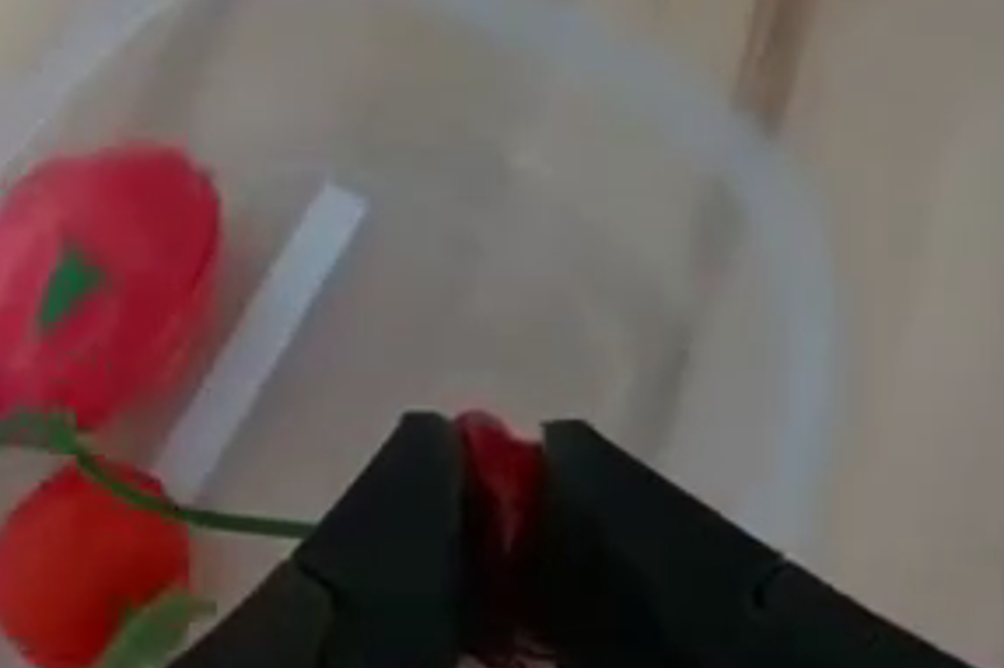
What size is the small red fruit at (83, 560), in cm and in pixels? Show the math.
Actual span ~ 3.3 cm
Edges: (1, 631), (142, 510)
Span in the image = sqrt((142 - 1)**2 + (631 - 510)**2) = 186 px
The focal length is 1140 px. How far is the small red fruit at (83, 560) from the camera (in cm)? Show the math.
Depth = focal length * actual span / span in the image = 1140 * 3.3 / 186 = 20.2 cm
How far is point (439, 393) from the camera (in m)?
0.250
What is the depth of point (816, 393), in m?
0.243
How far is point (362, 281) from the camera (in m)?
0.261
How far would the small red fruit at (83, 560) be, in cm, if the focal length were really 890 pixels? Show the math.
Depth = focal length * actual span / span in the image = 890 * 3.3 / 186 = 15.8 cm
